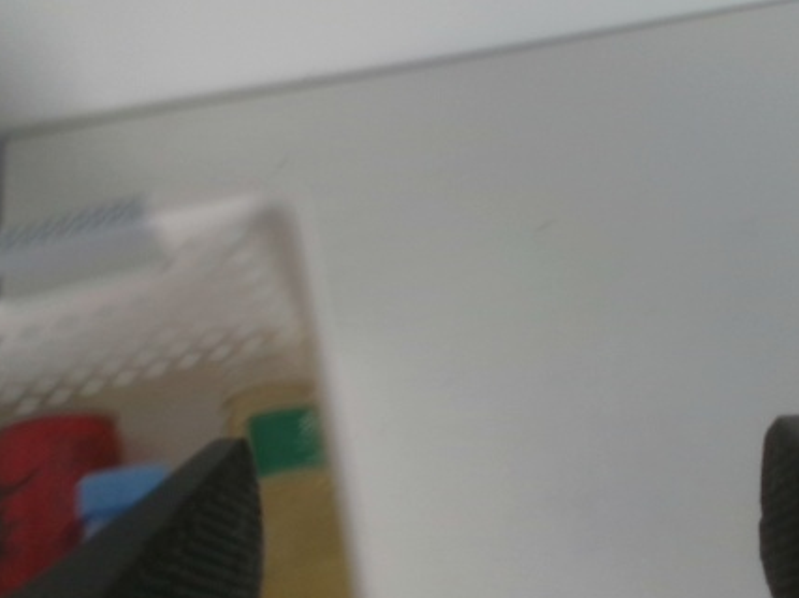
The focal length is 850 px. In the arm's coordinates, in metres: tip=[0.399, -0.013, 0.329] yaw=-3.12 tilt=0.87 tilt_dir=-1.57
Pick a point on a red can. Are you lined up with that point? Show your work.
Red can: pixel (45, 483)
Going straight down, the gripper lands: below the image
Offset right in the image ~ -0.200 m
Offset up in the image ~ 0.074 m
Image right, in the arm's axes = (cos(yaw), sin(yaw)) = (cos(-3.12), sin(-3.12)) = (-1.000, -0.022)
Image up, in the arm's axes = (-sin(yaw), cos(yaw)) = (0.022, -1.000)
Move = offset right * image right + offset up * image up = -0.200 * (-1.000, -0.022) + 0.074 * (0.022, -1.000) = (0.202, -0.070) m
New position = tip + move = (0.399, -0.013) + (0.202, -0.070) = (0.601, -0.083) m
Length of the move = sqrt(0.202**2 + (-0.070)**2) = 0.214 m
Lined up (within 0.02 m)? 0.214 >= 0.02, so no
